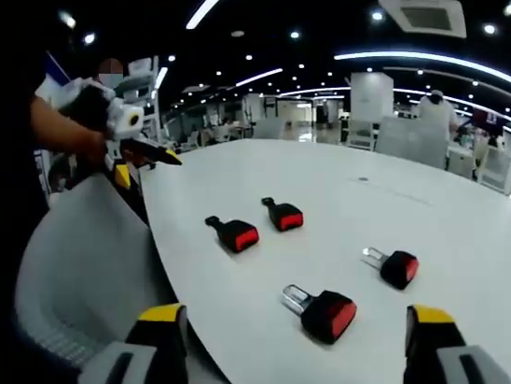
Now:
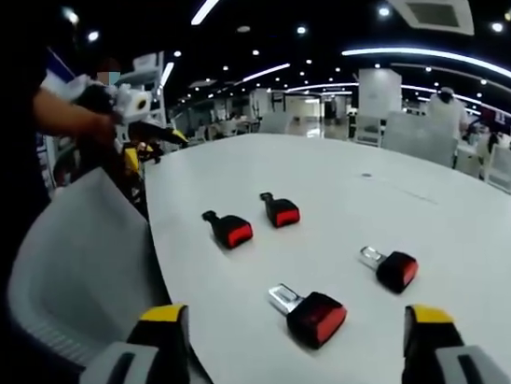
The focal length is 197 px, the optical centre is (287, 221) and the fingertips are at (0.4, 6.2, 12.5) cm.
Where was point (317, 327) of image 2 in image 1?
[332, 322]
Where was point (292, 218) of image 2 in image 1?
[295, 222]
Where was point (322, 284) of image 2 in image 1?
[329, 284]
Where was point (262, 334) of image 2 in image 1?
[276, 333]
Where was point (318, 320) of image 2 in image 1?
[332, 316]
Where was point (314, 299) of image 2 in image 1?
[326, 297]
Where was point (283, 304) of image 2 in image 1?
[296, 304]
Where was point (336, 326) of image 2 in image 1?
[347, 322]
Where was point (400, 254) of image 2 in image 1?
[401, 253]
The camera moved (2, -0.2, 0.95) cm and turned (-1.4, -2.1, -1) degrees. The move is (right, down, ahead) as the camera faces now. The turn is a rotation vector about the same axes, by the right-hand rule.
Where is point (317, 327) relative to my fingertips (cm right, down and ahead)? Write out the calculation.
Match in image 1: (332, 322)
Lens distortion: too large to triangulate
Estimated depth ≈ 16.3 cm
Right of the camera ≈ 2.8 cm
Down from the camera ≈ 9.8 cm
From the fingertips = (right, down, depth) − fingertips = (2.8, 9.8, 16.3) − (0.4, 6.2, 12.5) = (2.4, 3.6, 3.8) cm
Would the fingertips close on that exact spot? no
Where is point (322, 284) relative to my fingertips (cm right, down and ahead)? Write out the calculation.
Match in image 1: (329, 284)
Lens distortion: too large to triangulate
Estimated depth ≈ 24.2 cm
Right of the camera ≈ 4.5 cm
Down from the camera ≈ 8.2 cm
From the fingertips = (right, down, depth) − fingertips = (4.5, 8.2, 24.2) − (0.4, 6.2, 12.5) = (4.1, 2.0, 11.7) cm
Would the fingertips close on that exact spot? no
